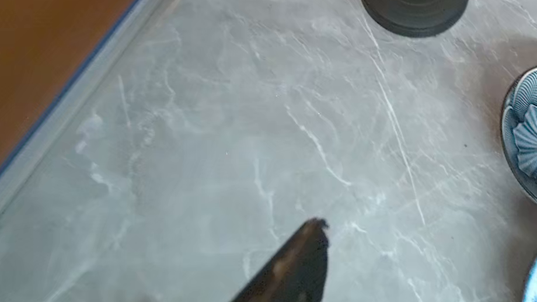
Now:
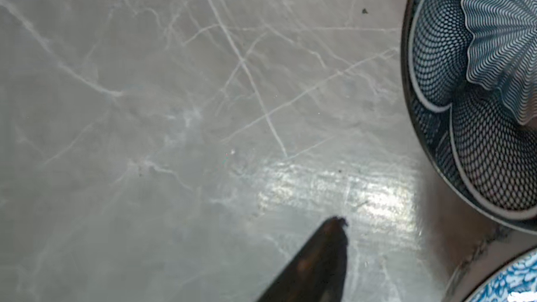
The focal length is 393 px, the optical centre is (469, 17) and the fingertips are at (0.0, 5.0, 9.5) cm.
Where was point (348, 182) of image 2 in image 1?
[456, 246]
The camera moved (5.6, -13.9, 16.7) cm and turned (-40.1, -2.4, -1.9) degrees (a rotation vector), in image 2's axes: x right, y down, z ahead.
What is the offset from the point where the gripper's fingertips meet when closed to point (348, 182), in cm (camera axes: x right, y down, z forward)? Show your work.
In image 1: (456, 246)
Lens distortion: small
With the camera's turn undone = (456, 246) rotated by (40.1, 2.4, 1.9) degrees = (471, -52)
Parallax in y = -52 - 182 = -234 px
Pixels from centre = -52 - 17 = -69 px
Depth = (focal length * move down - pixels from centre * move ahead) / parallax = (393 * (-13.9) - (-69) * 16.7) / (-234) = (-5462.7 - (-1152.3)) / (-234) = -4310.4 / (-234) = 18.4 cm
Right of the camera ≈ -5.6 cm
Down from the camera ≈ 7.2 cm
Offset = (right, down, depth) - fingertips = (-5.6, 7.2, 18.4) - (0.0, 5.0, 9.5) = (-5.6, 2.2, 8.9) cm
Between the fingers? no
